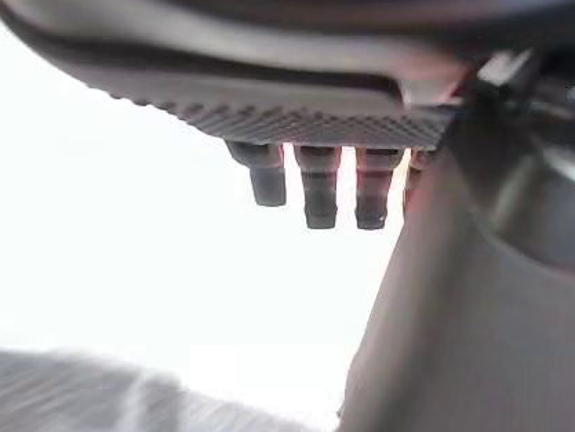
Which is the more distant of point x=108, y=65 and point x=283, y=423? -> point x=283, y=423
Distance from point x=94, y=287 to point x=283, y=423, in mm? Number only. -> 283
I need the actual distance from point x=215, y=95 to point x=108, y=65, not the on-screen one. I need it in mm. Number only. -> 15
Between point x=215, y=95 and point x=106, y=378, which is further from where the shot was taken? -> point x=106, y=378
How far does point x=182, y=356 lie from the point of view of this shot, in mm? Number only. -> 509
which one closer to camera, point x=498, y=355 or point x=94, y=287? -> point x=498, y=355
